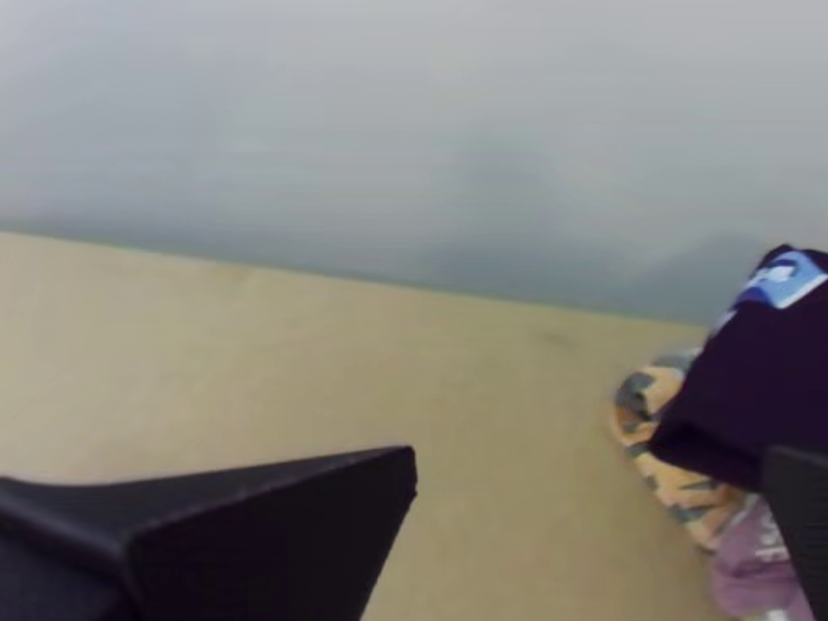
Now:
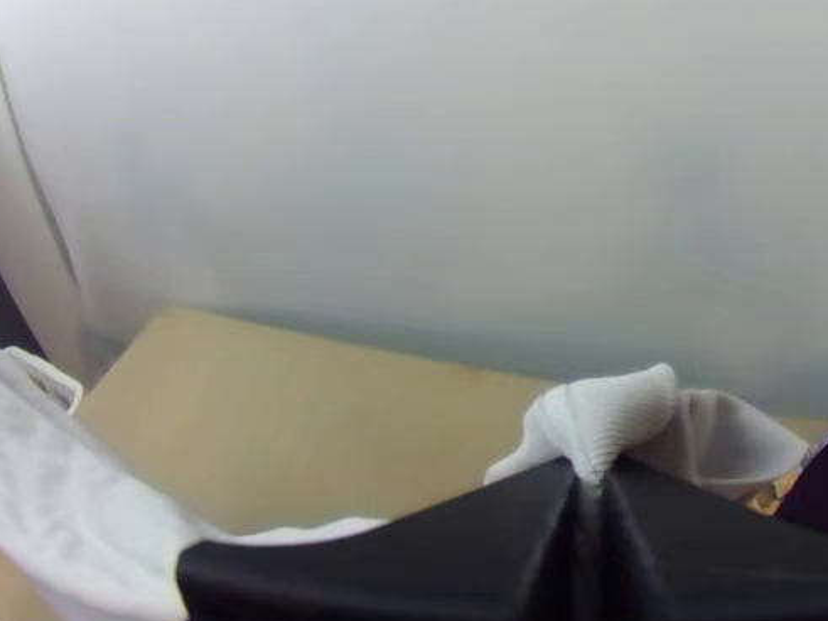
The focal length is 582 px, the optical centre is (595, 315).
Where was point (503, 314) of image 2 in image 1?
[281, 194]
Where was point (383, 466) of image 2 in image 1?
[121, 391]
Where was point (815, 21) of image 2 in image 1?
out of view
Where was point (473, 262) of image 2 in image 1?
[246, 121]
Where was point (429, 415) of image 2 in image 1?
[182, 325]
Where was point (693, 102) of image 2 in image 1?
out of view
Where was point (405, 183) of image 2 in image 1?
[175, 19]
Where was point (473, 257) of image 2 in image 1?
[246, 114]
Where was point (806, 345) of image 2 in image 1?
[669, 230]
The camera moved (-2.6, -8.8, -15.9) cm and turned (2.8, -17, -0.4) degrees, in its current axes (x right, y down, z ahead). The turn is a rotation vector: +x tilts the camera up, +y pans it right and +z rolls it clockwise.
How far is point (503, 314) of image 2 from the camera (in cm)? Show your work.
In image 1: (281, 194)
Lens distortion: too large to triangulate
Estimated depth: about 69.9 cm
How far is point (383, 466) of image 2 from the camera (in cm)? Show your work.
In image 1: (121, 391)
Lens distortion: too large to triangulate
Estimated depth: about 58.6 cm
